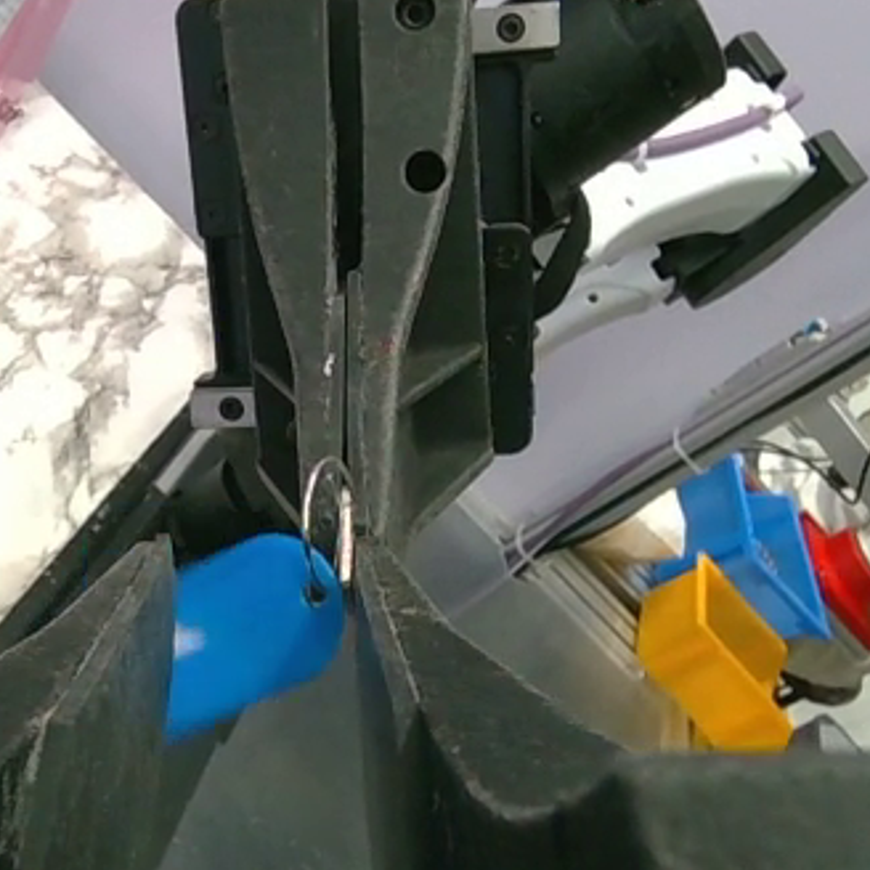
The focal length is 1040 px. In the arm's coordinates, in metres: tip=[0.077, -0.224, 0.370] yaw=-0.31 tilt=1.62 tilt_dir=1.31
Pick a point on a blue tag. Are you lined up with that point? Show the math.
Blue tag: at (250, 627)
Going straight down, the gripper lands at: (262, 570)
Offset right in the image ≈ 0.002 m
Offset up in the image ≈ -0.007 m
Image right, in the arm's axes = (cos(yaw), sin(yaw)) = (cos(-0.31), sin(-0.31)) = (0.952, -0.305)
Image up, in the arm's axes = (-sin(yaw), cos(yaw)) = (0.305, 0.952)
Move = offset right · image right + offset up · image up = 0.002 · (0.952, -0.305) + (-0.007) · (0.305, 0.952) = (0.000, -0.007) m
New position = tip + move = (0.077, -0.224) + (0.000, -0.007) = (0.077, -0.231) m
Length of the move = √(0.000² + (-0.007)²) = 0.007 m
Lined up (within 0.02 m)? 0.007 < 0.02, so yes
